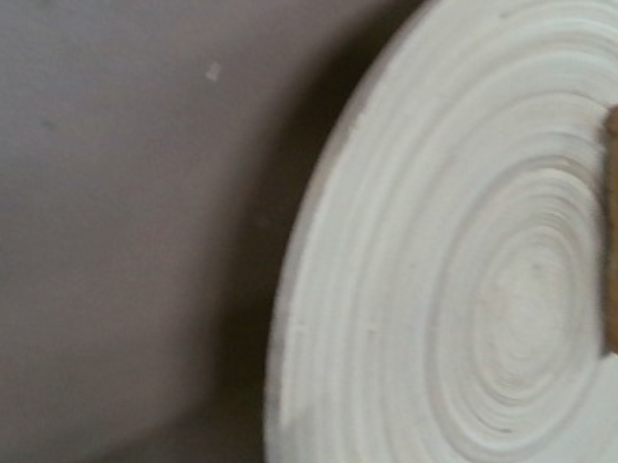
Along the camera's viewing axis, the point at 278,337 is 19 centimeters out.
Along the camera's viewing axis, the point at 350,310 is 22 centimeters out.
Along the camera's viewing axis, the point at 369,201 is 22 centimeters out.
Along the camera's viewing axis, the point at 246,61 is 22 centimeters out.
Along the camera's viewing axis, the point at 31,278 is 19 centimeters out.
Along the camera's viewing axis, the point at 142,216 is 21 centimeters out.
